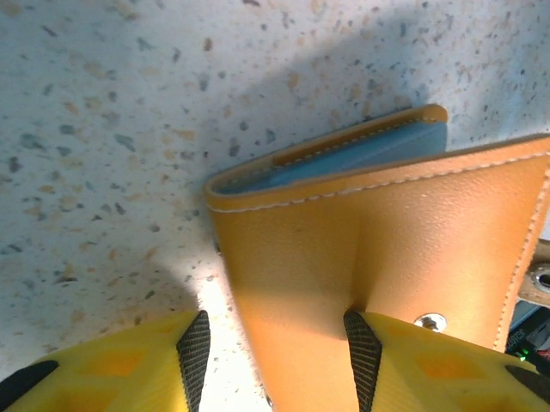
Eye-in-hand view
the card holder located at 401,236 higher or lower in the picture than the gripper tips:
higher
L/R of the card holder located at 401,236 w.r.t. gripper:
right
